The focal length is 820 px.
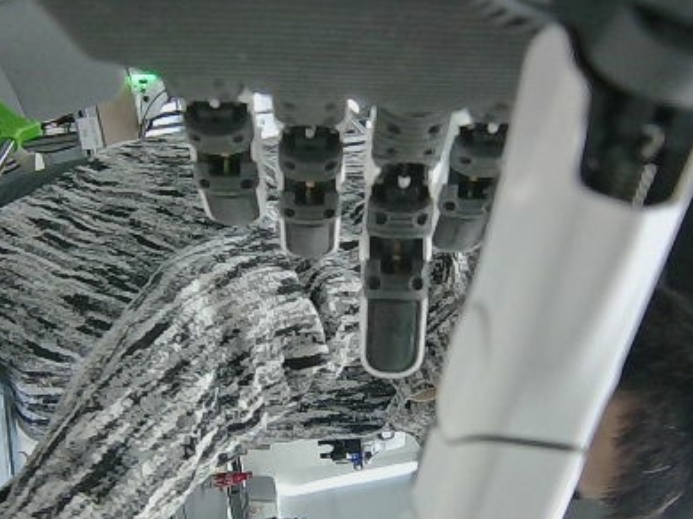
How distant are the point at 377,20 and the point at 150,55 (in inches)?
1.04

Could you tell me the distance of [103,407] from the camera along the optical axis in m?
0.578

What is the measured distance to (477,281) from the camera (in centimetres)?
8.7

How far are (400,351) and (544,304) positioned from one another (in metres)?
0.140

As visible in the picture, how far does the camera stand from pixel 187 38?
3.54 inches

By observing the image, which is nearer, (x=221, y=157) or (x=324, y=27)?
(x=324, y=27)

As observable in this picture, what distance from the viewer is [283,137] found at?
0.585 feet

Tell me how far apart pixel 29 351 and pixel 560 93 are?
90.2 centimetres

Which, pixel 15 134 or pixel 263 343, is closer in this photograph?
pixel 263 343

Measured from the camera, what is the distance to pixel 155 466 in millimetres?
581

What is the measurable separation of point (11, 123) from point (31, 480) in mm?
704

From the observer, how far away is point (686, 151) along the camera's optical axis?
74 millimetres

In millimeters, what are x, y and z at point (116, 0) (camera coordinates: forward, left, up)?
(86, 24, 27)

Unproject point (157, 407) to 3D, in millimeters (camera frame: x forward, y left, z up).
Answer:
(605, 142, -111)

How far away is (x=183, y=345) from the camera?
2.153 ft

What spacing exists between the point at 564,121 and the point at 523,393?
0.028 metres

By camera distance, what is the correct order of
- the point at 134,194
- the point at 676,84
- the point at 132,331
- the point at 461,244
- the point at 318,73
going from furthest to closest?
the point at 134,194 → the point at 132,331 → the point at 461,244 → the point at 318,73 → the point at 676,84

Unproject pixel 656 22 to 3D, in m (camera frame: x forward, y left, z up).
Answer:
(0.067, -0.024, 0.019)

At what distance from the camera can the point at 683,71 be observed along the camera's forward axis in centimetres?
6.8

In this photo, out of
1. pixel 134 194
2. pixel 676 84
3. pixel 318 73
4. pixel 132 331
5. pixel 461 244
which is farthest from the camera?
pixel 134 194

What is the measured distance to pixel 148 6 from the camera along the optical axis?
3.38 inches
